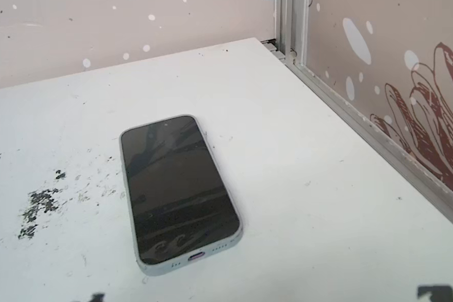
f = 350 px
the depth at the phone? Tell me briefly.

Depth: 24.9 centimeters.

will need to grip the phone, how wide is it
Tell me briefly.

The phone: about 7.0 centimeters.

